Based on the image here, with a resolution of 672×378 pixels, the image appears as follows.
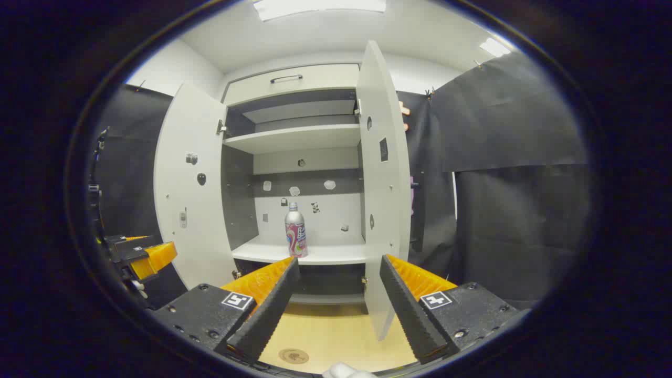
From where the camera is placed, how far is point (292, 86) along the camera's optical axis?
0.473 meters

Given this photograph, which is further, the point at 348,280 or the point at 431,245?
the point at 431,245

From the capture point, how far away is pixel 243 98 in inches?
17.24

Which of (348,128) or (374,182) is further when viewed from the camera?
(348,128)

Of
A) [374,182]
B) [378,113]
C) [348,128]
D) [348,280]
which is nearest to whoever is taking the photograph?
[378,113]

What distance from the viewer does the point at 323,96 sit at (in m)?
0.547

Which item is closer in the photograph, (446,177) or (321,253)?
(321,253)

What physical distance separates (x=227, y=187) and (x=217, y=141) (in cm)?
18.9

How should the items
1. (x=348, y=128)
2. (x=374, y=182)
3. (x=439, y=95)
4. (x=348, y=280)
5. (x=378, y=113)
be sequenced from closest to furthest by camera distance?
(x=378, y=113) → (x=374, y=182) → (x=348, y=128) → (x=348, y=280) → (x=439, y=95)

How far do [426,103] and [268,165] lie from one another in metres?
1.240

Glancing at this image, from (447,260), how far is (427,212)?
0.485 m

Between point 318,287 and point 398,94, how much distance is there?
1449mm

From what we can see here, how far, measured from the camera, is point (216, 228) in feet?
1.400

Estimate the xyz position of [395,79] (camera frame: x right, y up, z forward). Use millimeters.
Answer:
(475, 1043, 1000)

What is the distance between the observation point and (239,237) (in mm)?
571

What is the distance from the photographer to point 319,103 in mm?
615

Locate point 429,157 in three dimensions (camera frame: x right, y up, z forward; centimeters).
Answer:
(63.8, 27.8, 100.7)

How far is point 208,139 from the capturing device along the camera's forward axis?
37.4 centimetres

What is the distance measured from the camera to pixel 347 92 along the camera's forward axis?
20.70 inches

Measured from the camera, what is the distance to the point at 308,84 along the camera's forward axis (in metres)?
0.477

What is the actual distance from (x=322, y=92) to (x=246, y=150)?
407 millimetres

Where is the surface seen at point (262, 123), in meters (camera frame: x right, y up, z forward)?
(-0.378, 0.401, 0.731)

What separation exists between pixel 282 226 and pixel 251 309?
0.706 meters
